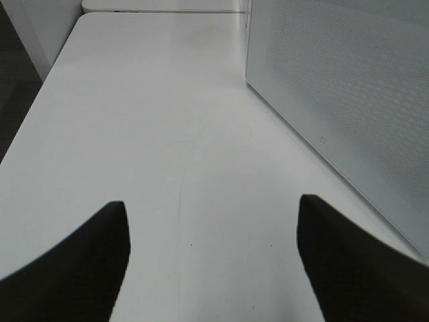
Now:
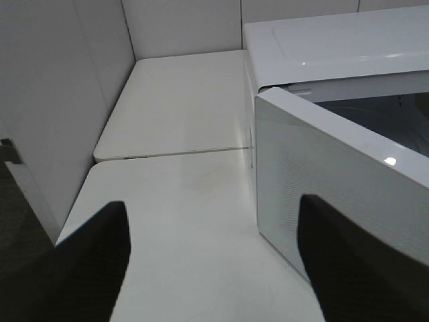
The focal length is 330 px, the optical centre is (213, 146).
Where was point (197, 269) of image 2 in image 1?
[183, 108]
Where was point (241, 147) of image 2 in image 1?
[237, 12]
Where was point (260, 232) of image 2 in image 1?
[247, 82]
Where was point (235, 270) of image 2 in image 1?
[219, 111]
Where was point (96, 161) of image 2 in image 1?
[85, 11]
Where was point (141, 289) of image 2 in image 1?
[130, 119]
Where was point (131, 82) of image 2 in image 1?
out of view
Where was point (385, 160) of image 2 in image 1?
out of view
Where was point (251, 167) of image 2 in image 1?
[245, 29]
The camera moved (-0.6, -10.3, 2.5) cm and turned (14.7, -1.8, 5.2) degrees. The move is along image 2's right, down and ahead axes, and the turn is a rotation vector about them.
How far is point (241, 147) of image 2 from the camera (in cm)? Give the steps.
Match in image 1: (237, 12)
Lens distortion: small
Corrected for the turn = (237, 12) rotated by (-14.7, 1.8, -5.2) degrees = (238, 101)
Disparity in y = 101 − 147 = -46 px
Pixels from centre = 101 − 146 = -45 px
Depth = (focal length × move down − pixels from centre × move ahead) / disparity = (330 × (-10.3) − (-45) × 2.5) / (-46) = (-3399 − (-112.5)) / (-46) = -3286.5 / (-46) = 71.4 cm
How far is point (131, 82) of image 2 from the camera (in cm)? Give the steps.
Match in image 1: out of view, so can't triangulate
Estimated depth ≈ 103.4 cm
